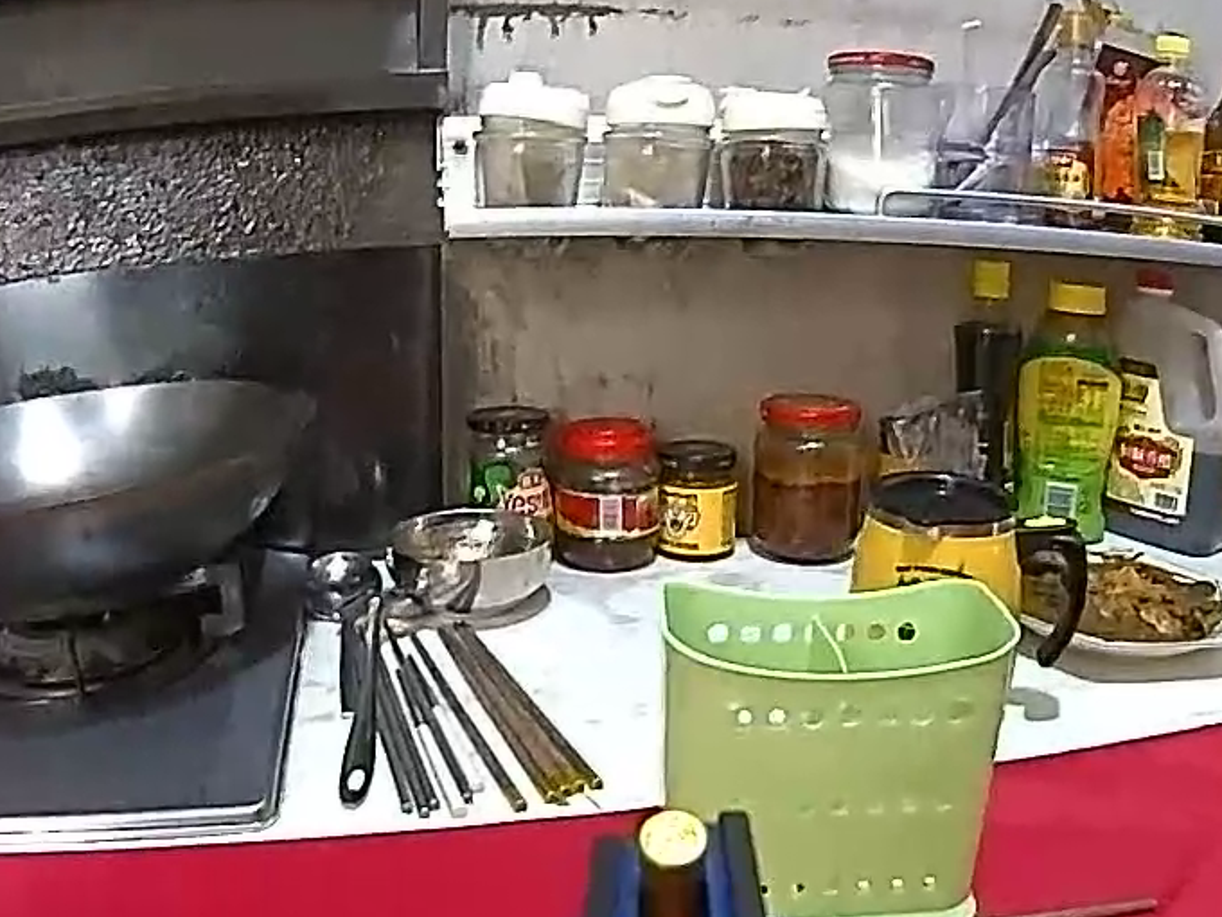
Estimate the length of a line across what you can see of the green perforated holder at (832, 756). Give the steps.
Physical size ≈ 13.3 cm
Edges: (663, 763), (995, 756)
Size in the image = sqrt((995 - 663)^2 + (763 - 756)^2) = 332 px
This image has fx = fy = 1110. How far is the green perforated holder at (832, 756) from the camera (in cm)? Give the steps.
Depth = focal length * physical size / size in the image = 1110 * 13.3 / 332 = 44.5 cm
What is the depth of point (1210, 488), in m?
0.937
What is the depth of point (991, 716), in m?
0.421
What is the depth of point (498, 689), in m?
0.678
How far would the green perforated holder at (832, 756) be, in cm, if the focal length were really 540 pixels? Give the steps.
Depth = focal length * physical size / size in the image = 540 * 13.3 / 332 = 21.6 cm
